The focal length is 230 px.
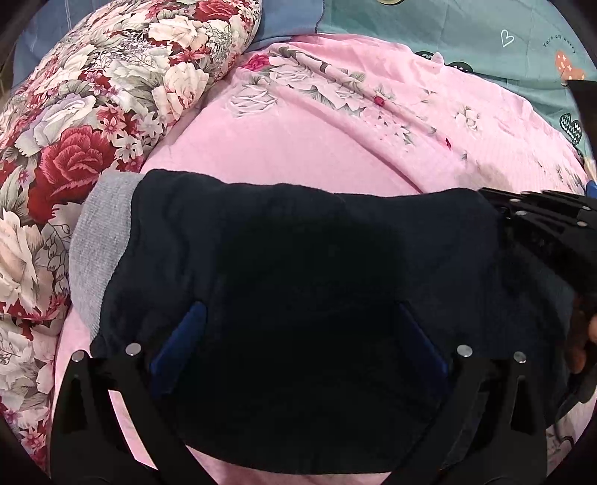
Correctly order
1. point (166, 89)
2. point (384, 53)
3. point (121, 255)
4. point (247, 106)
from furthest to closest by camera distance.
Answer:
point (384, 53) → point (247, 106) → point (166, 89) → point (121, 255)

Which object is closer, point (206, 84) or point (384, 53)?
point (206, 84)

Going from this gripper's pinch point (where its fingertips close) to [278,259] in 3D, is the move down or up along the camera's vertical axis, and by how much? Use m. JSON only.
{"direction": "up", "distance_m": 0.025}

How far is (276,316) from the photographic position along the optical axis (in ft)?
0.328

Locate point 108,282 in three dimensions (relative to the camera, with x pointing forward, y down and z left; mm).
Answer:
(85, 23, 96)

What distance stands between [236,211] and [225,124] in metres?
0.143

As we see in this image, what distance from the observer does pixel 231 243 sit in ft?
0.331

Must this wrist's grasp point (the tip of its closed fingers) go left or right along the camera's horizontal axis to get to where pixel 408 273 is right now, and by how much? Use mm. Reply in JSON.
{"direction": "right", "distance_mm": 59}

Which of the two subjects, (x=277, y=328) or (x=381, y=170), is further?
(x=381, y=170)

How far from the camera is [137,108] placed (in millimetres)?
132

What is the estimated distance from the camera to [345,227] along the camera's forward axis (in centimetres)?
11.8

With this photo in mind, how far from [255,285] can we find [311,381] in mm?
56

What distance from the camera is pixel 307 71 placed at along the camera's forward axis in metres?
0.255

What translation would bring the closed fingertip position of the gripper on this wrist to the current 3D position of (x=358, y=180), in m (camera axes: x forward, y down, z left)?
(0.036, -0.078, -0.046)

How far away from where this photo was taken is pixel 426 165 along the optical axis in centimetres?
17.6

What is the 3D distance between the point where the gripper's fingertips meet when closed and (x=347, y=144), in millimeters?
135

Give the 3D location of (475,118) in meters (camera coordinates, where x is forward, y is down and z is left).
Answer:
(0.221, -0.170, -0.256)

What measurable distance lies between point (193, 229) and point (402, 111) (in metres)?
0.239

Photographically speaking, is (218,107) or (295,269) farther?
(218,107)

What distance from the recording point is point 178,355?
0.243ft

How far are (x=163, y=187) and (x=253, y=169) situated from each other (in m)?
0.082

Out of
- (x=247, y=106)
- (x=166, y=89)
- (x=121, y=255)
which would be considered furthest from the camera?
(x=247, y=106)

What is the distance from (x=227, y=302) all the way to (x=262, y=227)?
3.9 cm

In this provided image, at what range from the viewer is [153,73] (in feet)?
0.455

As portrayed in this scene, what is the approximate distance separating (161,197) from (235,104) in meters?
0.173

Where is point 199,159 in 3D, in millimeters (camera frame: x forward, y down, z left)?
(175, -66, 84)

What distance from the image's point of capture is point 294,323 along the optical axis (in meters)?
0.100
